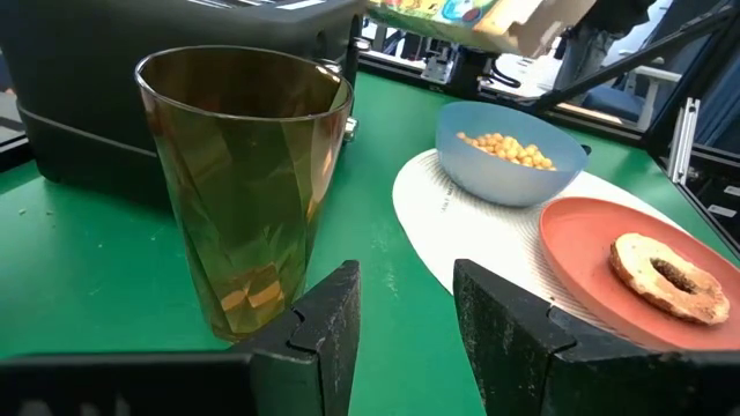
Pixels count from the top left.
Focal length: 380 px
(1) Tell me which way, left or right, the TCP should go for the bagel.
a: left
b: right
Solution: b: right
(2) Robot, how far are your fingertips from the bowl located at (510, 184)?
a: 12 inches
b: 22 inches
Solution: a: 12 inches
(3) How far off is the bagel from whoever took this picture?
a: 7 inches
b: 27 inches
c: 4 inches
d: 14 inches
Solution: d: 14 inches
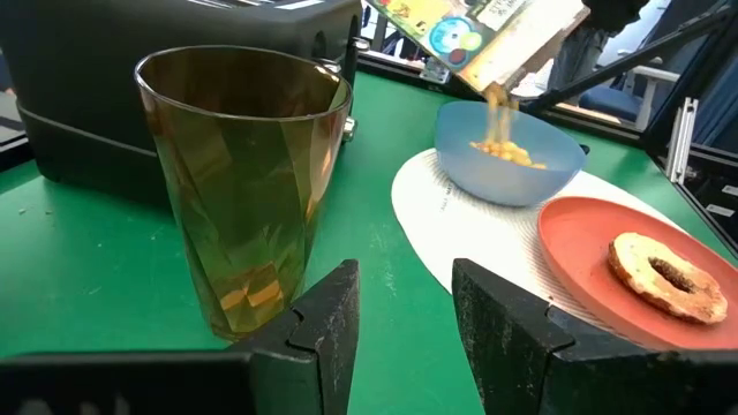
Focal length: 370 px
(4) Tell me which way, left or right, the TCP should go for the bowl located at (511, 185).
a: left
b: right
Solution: b: right
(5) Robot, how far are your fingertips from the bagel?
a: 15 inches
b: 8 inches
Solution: a: 15 inches
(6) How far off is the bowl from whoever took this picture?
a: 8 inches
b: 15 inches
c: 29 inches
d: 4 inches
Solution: b: 15 inches
